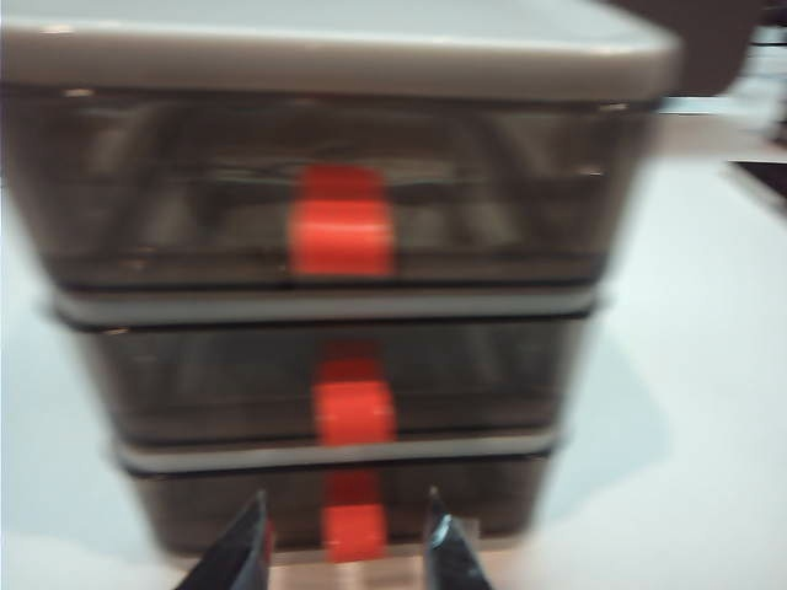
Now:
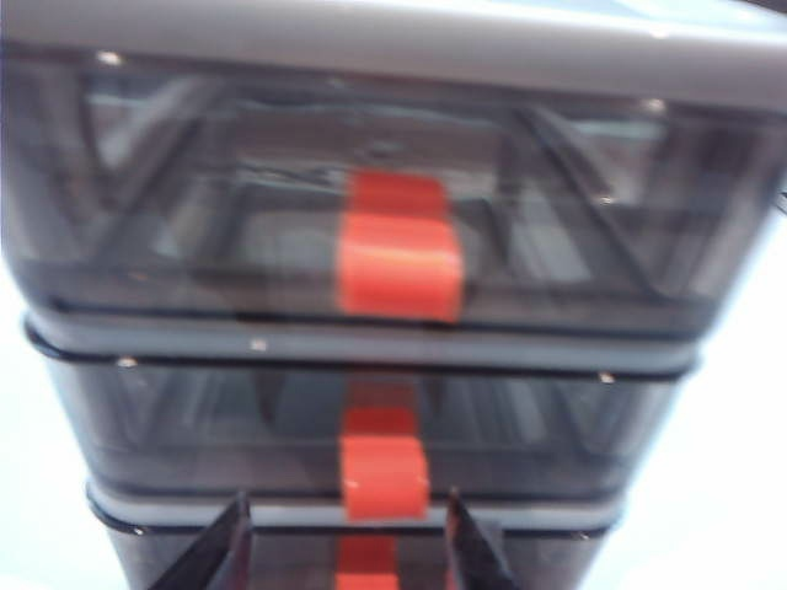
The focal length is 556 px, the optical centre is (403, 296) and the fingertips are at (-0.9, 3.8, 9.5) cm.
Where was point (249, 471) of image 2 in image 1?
[244, 421]
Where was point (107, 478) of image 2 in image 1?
[127, 433]
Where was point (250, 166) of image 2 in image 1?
[222, 166]
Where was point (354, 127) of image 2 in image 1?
[313, 129]
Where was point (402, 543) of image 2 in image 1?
[378, 474]
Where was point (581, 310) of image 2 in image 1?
[498, 265]
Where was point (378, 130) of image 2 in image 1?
[329, 131]
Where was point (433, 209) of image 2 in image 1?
[371, 192]
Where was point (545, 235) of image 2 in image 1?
[487, 209]
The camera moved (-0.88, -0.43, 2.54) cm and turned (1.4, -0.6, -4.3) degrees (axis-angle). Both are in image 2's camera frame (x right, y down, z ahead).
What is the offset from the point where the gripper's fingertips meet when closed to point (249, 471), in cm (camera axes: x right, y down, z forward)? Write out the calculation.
In image 1: (244, 421)
Lens distortion: small
Corrected for the turn = (244, 421) rotated by (-1.4, 0.6, 4.3) degrees = (240, 423)
Shift in y = 423 − 471 = -48 px
Pixels from centre = 423 − 296 = 127 px
Depth = (focal length × move down − pixels from centre × move ahead) ÷ shift = (556 × (-0.43) − 127 × 2.54) ÷ (-48) = (-239.08 − 322.58) ÷ (-48) = -561.66 ÷ (-48) = 11.7 cm
Right of the camera = (x − centre x) × depth ÷ focal length = (249 − 403) × 11.7 ÷ 556 = -3.2 cm
Down from the camera = (y − centre y) × depth ÷ focal length = (471 − 296) × 11.7 ÷ 556 = 3.7 cm
From the fingertips = (right, down, depth) − fingertips = (-3.2, 3.7, 11.7) − (-0.9, 3.8, 9.5) = (-2.3, -0.1, 2.2) cm
Between the fingers? no
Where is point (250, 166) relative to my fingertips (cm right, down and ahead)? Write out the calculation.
In image 1: (222, 166)
Lens distortion: small, but there's too little parallax to triangulate reliably
Depth by eye ≈ 8.6 cm
Right of the camera = (x − centre x) × depth ÷ focal length = (250 − 403) × 8.6 ÷ 556 = -2.4 cm
Down from the camera = (y − centre y) × depth ÷ focal length = (166 − 296) × 8.6 ÷ 556 = -2.0 cm
From the fingertips = (right, down, depth) − fingertips = (-2.4, -2.0, 8.6) − (-0.9, 3.8, 9.5) = (-1.5, -5.8, -0.9) cm
Between the fingers? no
